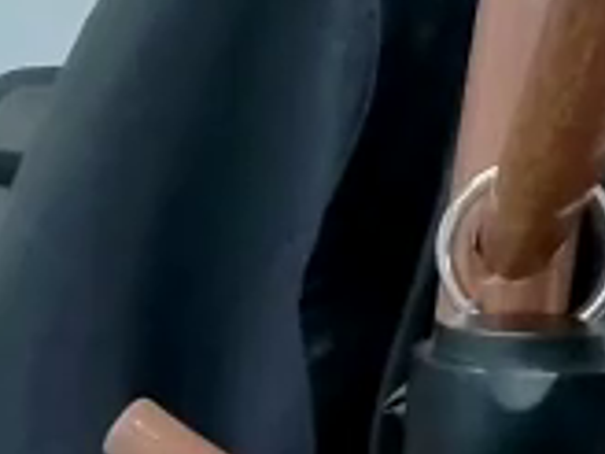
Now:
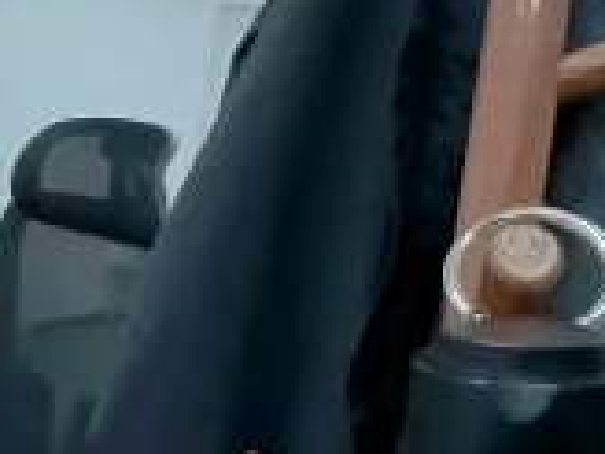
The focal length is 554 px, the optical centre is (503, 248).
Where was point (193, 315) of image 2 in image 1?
[86, 201]
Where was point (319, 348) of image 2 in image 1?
[262, 245]
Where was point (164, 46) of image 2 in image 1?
hidden
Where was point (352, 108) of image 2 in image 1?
out of view
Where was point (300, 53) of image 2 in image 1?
out of view
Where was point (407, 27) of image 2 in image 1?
out of view
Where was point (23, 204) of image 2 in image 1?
out of view
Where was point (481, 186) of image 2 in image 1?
out of view
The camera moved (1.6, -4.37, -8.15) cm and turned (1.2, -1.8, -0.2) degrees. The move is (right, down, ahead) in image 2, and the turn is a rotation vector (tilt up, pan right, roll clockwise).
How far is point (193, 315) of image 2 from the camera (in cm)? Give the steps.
Same point in image 1: (86, 201)
Lens distortion: too large to triangulate
Depth by eye ≈ 24.0 cm
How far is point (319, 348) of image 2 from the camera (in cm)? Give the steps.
Same point in image 1: (262, 245)
Lens distortion: too large to triangulate
Depth by eye ≈ 24.6 cm
